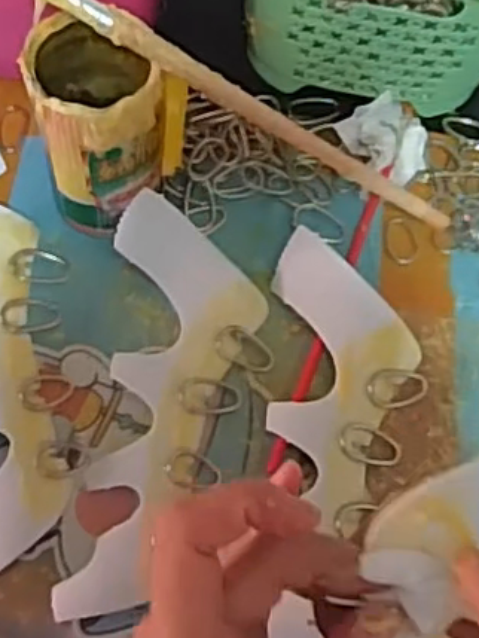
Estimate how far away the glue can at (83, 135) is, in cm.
45.7
